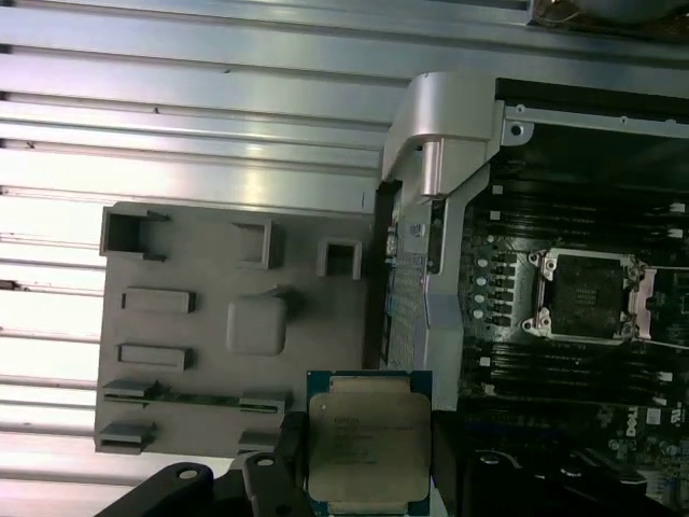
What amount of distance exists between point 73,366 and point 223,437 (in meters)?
0.14

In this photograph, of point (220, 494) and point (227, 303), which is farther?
point (227, 303)

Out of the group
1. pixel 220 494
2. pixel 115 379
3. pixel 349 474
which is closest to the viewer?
pixel 220 494

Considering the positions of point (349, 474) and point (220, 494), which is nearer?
point (220, 494)

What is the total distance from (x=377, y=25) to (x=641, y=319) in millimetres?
330

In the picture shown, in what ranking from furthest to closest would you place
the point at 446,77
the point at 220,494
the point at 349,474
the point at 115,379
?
the point at 115,379 > the point at 446,77 > the point at 349,474 > the point at 220,494

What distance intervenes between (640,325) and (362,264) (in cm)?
23.2

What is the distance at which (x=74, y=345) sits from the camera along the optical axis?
357mm

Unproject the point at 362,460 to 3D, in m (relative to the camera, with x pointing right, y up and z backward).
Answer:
(0.007, -0.068, -0.148)

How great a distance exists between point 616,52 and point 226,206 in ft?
1.21

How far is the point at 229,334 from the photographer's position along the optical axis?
8.63 inches

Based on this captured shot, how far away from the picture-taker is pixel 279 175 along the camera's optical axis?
362 mm

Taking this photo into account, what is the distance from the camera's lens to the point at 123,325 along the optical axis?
35.0 centimetres

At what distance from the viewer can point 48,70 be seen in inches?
14.07

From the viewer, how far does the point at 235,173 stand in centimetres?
36.1

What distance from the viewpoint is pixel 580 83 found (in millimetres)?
374

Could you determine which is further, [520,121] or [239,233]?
[239,233]

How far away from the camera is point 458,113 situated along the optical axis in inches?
7.77

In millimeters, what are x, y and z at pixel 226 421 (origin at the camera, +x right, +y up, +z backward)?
(-97, -131, -355)

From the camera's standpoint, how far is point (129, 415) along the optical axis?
0.35 metres

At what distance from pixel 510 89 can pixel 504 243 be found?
0.575ft

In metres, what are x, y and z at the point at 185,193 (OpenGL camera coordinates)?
(-0.133, 0.060, -0.360)

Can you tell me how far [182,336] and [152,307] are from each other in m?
0.03
